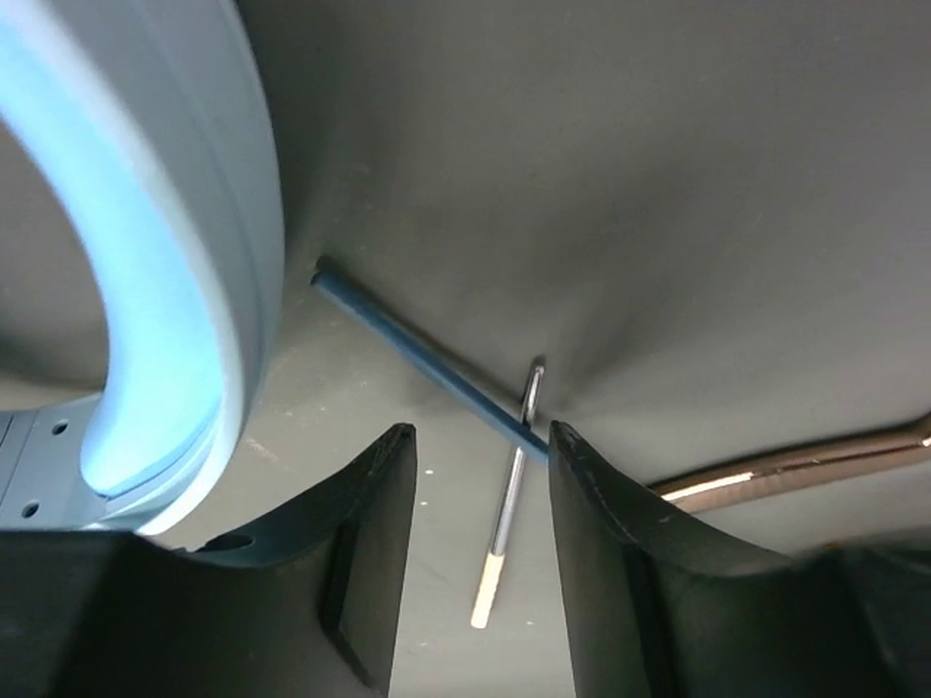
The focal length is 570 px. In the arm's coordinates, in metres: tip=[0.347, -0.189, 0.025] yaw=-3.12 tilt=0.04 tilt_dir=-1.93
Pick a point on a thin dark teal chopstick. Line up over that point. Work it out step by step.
Thin dark teal chopstick: pixel (422, 354)
Spot straight below the gripper: (476, 418)
Error right in the image ≈ -0.013 m
Error up in the image ≈ 0.021 m
Image right, in the arm's axes = (cos(yaw), sin(yaw)) = (cos(-3.12), sin(-3.12)) = (-1.000, -0.022)
Image up, in the arm's axes = (-sin(yaw), cos(yaw)) = (0.022, -1.000)
Move = error right * image right + error up * image up = -0.013 * (-1.000, -0.022) + 0.021 * (0.022, -1.000) = (0.013, -0.021) m
Goal = tip + move = (0.347, -0.189) + (0.013, -0.021) = (0.360, -0.210) m
Length of the move = sqrt(0.013^2 + (-0.021)^2) = 0.025 m
Lined up before the move (within 0.02 m)? 0.025 >= 0.02, so no
